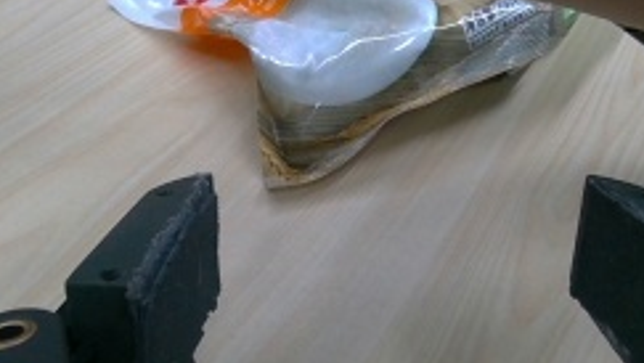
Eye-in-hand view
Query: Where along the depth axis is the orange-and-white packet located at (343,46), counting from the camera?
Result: Around 24.2 cm.
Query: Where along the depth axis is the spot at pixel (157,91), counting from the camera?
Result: Around 28.2 cm.
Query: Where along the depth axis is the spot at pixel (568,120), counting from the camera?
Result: Around 25.8 cm.
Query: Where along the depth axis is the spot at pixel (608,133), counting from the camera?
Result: Around 25.1 cm.
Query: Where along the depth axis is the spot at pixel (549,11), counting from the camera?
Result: Around 24.5 cm.
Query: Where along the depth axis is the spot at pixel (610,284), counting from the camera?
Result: Around 9.2 cm.
